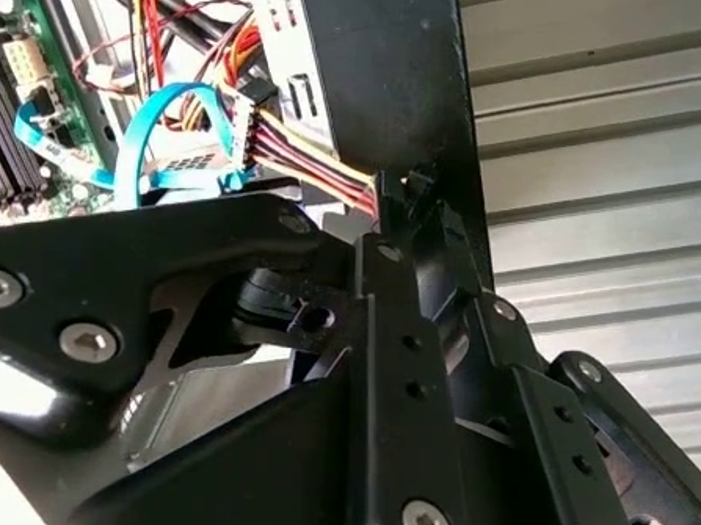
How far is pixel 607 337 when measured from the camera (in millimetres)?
384

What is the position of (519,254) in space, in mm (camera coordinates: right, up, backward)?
(100, 5, -362)

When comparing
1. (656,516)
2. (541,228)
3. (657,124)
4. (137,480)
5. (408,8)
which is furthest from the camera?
(541,228)

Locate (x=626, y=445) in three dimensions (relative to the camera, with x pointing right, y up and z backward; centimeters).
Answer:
(4.6, -3.1, -10.2)

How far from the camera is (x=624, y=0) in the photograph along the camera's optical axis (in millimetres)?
294

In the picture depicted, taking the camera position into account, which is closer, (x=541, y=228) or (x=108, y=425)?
(x=108, y=425)

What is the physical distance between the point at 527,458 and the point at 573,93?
27.4 centimetres

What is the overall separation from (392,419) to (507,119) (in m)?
0.277

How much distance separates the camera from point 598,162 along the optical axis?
333 millimetres

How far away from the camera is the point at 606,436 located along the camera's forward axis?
0.346 feet

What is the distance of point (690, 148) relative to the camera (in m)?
0.325

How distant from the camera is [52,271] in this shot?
0.265ft

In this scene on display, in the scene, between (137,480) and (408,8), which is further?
(408,8)

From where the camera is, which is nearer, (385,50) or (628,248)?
(385,50)

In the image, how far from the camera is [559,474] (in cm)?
7.8

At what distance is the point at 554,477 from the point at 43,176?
0.327 m

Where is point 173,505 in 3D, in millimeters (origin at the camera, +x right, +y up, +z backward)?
(-18, -24, -62)

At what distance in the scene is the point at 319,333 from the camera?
0.379 ft

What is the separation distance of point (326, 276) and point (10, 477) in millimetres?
66

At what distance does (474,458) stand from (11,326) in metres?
0.061

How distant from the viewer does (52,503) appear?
0.068 m

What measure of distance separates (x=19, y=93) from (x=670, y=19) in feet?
1.061

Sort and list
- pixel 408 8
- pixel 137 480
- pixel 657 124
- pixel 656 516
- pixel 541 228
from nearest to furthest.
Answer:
pixel 137 480
pixel 656 516
pixel 408 8
pixel 657 124
pixel 541 228
